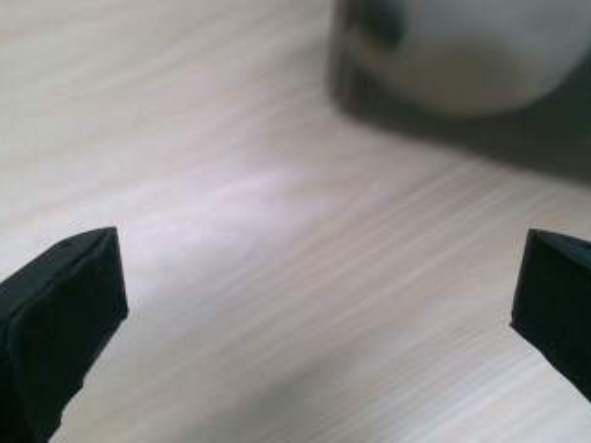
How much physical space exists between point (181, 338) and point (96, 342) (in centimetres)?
8.1

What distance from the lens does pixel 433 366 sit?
0.155 m

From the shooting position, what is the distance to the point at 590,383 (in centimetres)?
7.1

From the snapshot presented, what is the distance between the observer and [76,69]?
207mm

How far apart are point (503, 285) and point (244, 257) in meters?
0.110

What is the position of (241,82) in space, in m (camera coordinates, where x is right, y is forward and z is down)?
(-0.029, 0.211, -0.074)

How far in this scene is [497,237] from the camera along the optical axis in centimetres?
18.3

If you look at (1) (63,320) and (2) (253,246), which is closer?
(1) (63,320)

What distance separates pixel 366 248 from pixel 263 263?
0.149 ft

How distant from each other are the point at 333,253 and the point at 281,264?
23 mm

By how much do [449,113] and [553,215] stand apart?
67 millimetres

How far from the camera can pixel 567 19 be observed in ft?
0.460

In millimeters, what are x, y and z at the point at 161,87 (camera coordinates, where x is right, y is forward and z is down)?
(-70, 205, -69)

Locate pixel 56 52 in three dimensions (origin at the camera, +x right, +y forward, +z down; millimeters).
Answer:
(-129, 211, -91)

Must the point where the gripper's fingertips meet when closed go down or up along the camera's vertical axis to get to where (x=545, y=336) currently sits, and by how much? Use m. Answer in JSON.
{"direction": "down", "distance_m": 0.021}

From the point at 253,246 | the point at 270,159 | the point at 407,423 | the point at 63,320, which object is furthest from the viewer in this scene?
the point at 270,159

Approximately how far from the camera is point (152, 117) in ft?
0.645

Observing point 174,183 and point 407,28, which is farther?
point 174,183

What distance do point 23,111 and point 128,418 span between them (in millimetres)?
155

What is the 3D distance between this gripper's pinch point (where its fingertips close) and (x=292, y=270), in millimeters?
60

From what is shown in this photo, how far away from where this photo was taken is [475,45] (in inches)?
6.11

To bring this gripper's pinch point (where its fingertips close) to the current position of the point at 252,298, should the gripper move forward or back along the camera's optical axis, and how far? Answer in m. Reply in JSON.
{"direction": "forward", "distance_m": 0.049}

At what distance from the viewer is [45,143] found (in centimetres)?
18.6

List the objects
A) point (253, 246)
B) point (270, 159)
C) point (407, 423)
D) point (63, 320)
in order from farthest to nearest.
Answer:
point (270, 159) > point (253, 246) > point (407, 423) > point (63, 320)

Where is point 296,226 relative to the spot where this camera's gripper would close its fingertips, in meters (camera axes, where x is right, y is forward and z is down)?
(-0.006, 0.065, 0.000)

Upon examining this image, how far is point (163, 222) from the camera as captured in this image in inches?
6.79

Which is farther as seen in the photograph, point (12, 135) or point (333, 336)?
point (12, 135)
